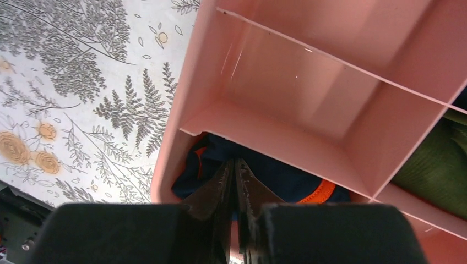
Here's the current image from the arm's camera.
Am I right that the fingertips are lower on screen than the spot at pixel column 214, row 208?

no

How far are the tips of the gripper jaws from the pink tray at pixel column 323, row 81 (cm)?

roughly 9.3 centimeters

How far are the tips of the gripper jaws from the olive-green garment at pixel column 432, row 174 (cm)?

roughly 11.6 centimeters

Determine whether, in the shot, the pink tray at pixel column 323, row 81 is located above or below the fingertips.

above

